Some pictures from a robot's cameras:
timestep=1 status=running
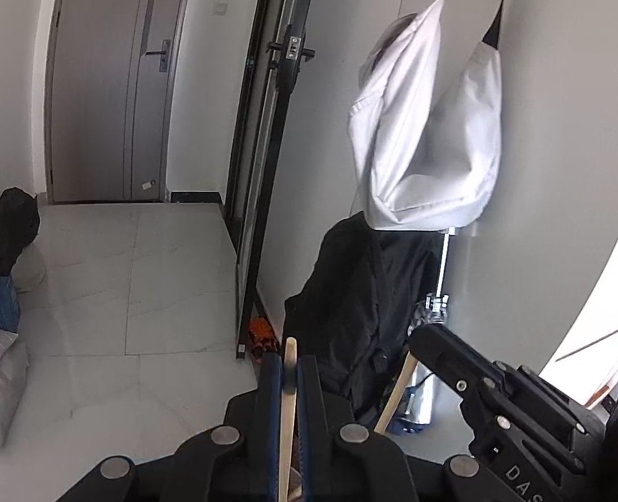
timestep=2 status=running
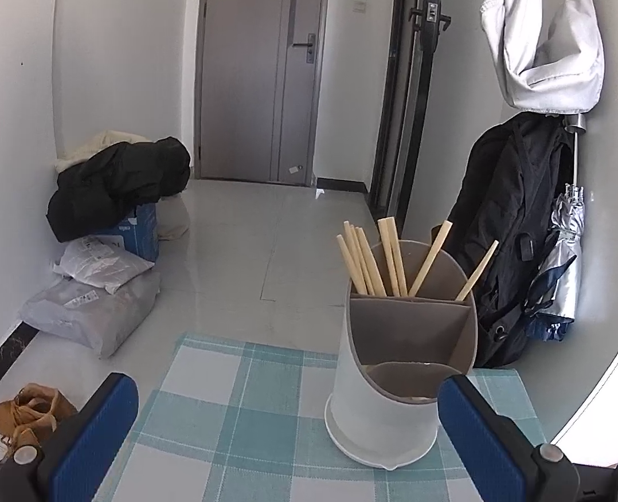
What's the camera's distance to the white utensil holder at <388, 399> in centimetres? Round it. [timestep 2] 23
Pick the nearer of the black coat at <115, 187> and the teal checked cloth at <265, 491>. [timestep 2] teal checked cloth
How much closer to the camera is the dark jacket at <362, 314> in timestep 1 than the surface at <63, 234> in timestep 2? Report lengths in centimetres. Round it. 42
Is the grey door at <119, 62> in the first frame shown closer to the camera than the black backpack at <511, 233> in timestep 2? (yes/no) No
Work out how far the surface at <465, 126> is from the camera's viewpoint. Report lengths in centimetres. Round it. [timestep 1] 38
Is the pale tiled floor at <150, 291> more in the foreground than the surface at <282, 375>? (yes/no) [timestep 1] No
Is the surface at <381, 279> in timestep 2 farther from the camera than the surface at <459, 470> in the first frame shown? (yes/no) Yes
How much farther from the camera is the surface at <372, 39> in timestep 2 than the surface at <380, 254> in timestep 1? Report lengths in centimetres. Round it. 156
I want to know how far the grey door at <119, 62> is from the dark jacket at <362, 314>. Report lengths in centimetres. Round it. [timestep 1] 216
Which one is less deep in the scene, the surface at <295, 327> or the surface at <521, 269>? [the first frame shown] surface at <521, 269>
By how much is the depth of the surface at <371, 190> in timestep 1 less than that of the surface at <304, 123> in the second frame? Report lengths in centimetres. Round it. 195
